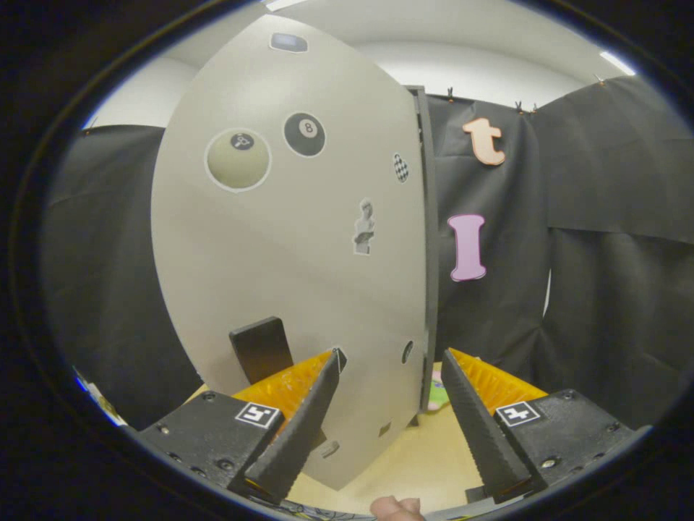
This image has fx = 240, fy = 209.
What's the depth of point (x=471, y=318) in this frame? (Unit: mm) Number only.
1039
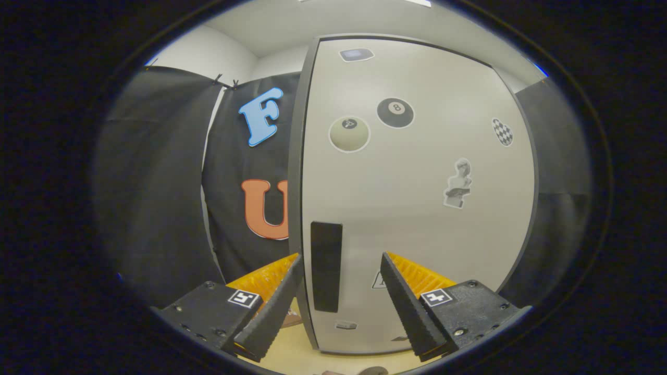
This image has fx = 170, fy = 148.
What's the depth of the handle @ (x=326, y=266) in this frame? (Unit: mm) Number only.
181
